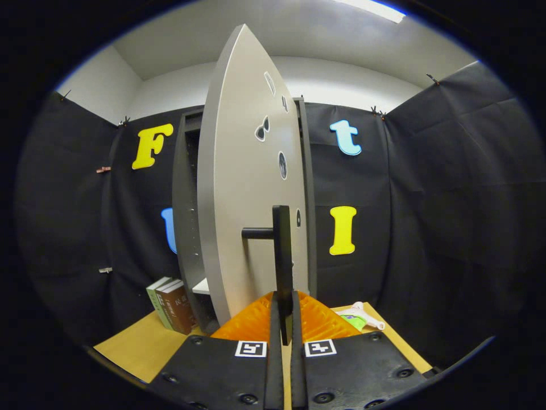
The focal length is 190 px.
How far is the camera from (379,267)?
84.8 cm

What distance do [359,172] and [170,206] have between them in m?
0.945

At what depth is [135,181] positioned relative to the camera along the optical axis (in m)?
0.772

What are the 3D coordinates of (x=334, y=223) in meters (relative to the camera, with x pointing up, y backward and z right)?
(-0.100, -0.850, 0.293)

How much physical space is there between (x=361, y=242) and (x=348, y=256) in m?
0.103

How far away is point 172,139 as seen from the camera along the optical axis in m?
0.796

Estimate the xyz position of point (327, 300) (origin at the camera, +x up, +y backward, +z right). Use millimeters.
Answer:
(-571, -820, 275)

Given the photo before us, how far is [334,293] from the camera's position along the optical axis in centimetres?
82.6

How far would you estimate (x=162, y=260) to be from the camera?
76.6 centimetres

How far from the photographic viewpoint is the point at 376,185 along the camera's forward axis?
2.857 feet

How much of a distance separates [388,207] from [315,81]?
103.2cm

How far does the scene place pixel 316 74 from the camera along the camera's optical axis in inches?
37.98

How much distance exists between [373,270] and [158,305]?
1.008 meters

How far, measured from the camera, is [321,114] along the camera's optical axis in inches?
34.05
